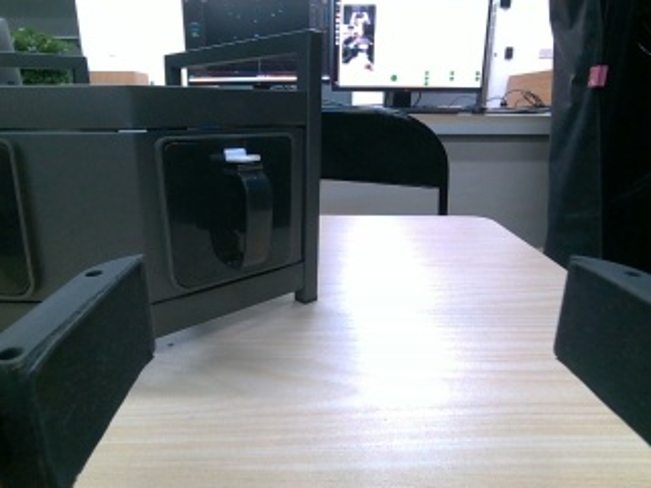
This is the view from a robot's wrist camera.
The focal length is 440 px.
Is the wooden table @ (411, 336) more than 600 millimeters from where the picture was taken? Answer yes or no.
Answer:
No.
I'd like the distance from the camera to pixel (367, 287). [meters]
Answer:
Approx. 0.323 meters.
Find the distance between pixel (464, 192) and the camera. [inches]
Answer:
Approx. 65.2 inches.
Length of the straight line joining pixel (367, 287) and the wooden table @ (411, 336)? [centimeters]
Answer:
Approx. 7.8 centimeters.
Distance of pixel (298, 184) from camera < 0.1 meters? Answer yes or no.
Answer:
No.
